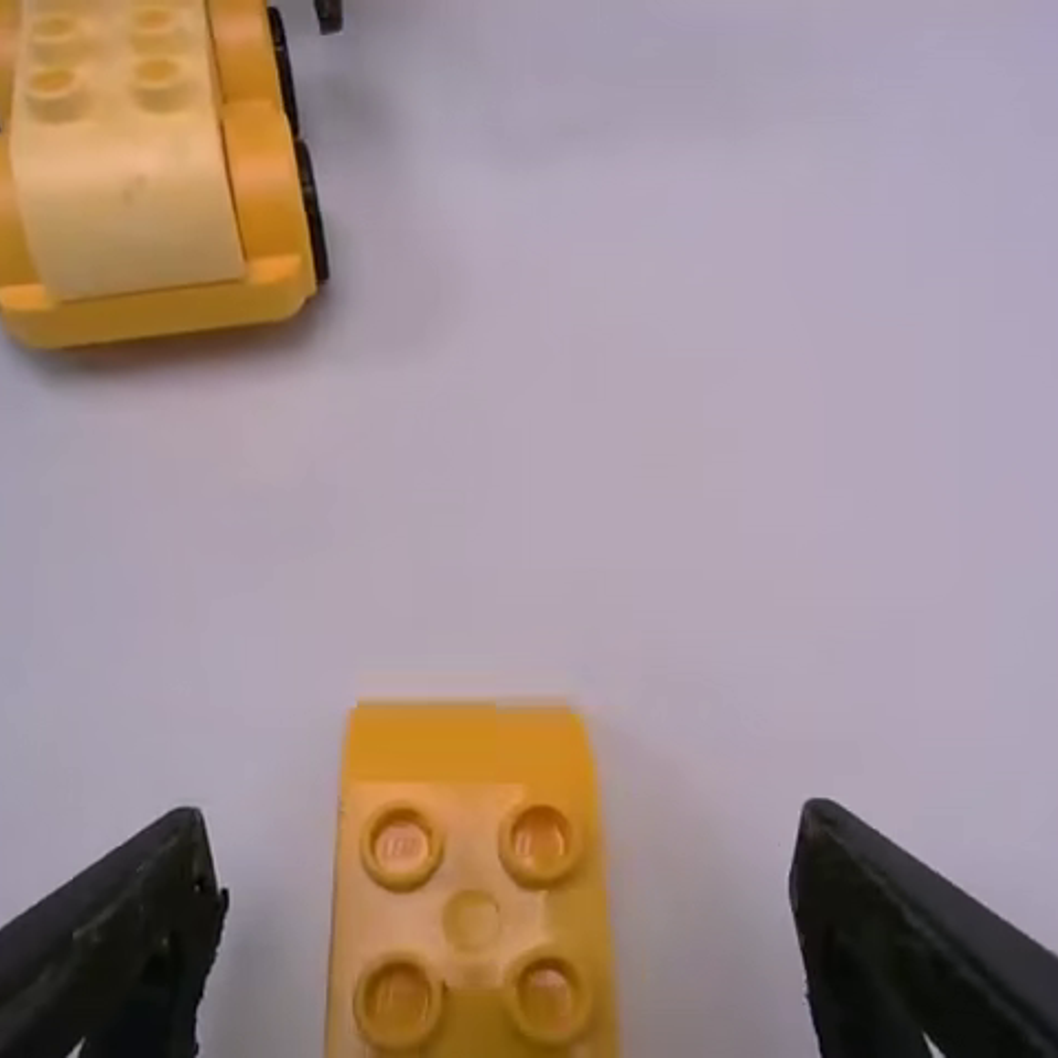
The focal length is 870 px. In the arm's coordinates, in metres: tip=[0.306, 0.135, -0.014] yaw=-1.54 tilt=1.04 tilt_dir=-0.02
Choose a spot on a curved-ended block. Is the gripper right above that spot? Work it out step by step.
Curved-ended block: pixel (470, 884)
Spot straight below the gripper: (503, 861)
Error right in the image ≈ -0.004 m
Error up in the image ≈ -0.002 m
Image right, in the arm's axes = (cos(yaw), sin(yaw)) = (cos(-1.54), sin(-1.54)) = (0.031, -1.000)
Image up, in the arm's axes = (-sin(yaw), cos(yaw)) = (1.000, 0.031)
Move = error right * image right + error up * image up = -0.004 * (0.031, -1.000) + (-0.002) * (1.000, 0.031) = (-0.002, 0.004) m
Target = tip + move = (0.306, 0.135) + (-0.002, 0.004) = (0.304, 0.139) m
Length of the move = sqrt((-0.002)^2 + 0.004^2) = 0.004 m
Lined up (within 0.02 m)? 0.004 < 0.02, so yes
